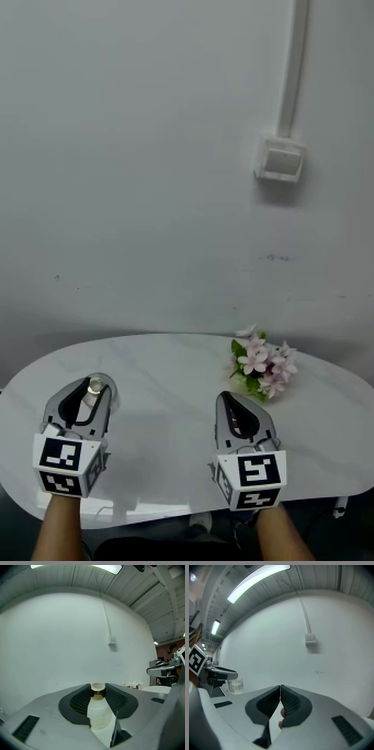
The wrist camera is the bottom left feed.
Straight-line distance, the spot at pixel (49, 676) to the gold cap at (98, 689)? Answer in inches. 16.5 in
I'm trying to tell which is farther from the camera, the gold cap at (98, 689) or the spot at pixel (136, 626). The spot at pixel (136, 626)
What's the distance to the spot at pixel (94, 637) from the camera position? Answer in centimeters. 49.1 cm
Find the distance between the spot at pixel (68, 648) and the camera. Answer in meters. 0.413 m
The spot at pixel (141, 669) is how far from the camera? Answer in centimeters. 65.7 cm
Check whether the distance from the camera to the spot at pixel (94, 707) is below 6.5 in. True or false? False
